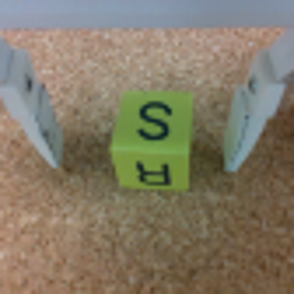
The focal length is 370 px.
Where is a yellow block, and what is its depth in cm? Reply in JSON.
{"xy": [155, 141], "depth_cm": 15.6}
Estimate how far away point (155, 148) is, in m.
0.15
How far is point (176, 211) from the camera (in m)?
0.17
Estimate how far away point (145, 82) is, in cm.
22.3
